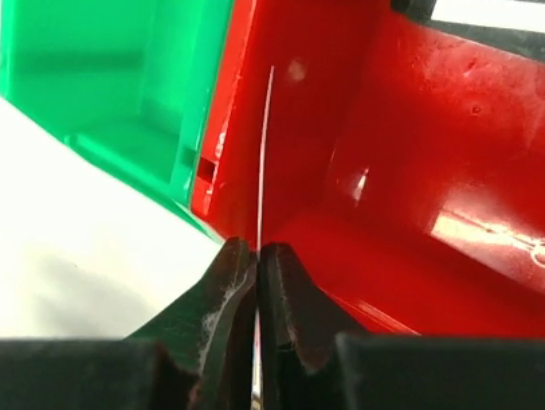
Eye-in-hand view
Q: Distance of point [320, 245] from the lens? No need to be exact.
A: The depth is 0.22 m.
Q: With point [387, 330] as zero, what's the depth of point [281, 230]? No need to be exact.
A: Point [281, 230] is farther by 0.03 m.
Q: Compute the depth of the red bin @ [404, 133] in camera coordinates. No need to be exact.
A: 0.21 m.
